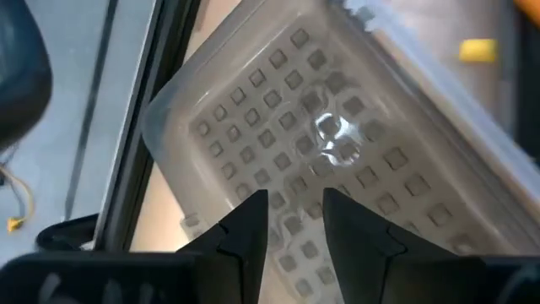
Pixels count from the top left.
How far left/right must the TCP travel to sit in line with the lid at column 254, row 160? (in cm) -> Left: 2.1 centimetres.
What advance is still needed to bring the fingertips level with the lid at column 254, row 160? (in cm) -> Roughly 6.4 centimetres.
